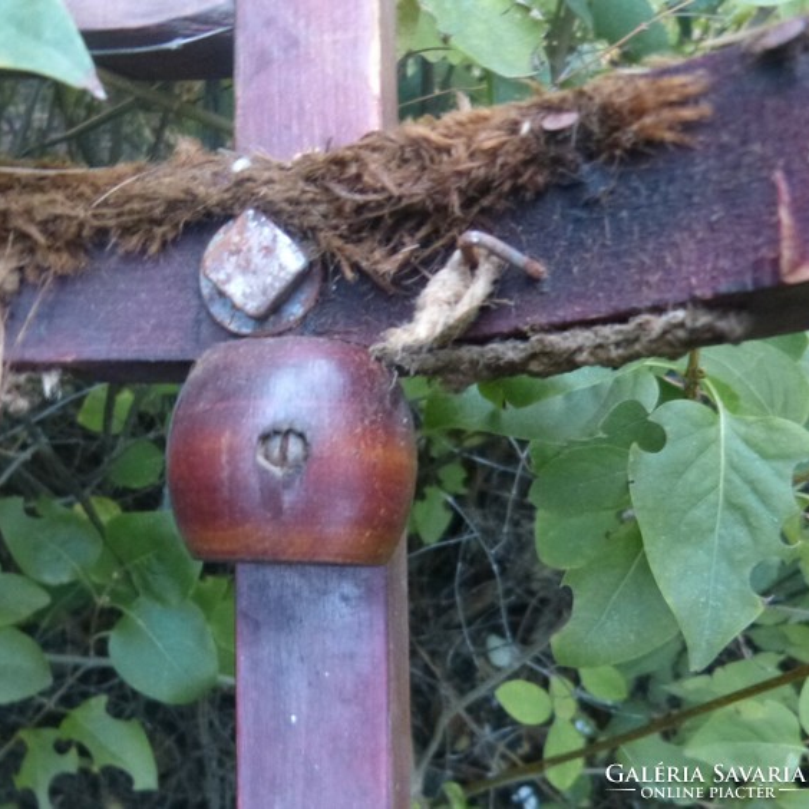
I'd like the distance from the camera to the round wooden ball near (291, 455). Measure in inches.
13.2 inches
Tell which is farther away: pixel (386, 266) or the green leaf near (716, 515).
the green leaf near (716, 515)
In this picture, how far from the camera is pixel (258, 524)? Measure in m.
0.332 meters
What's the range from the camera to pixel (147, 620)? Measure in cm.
53.3 centimeters
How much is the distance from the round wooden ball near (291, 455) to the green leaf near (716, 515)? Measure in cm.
15.4 centimeters
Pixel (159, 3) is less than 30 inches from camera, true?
yes
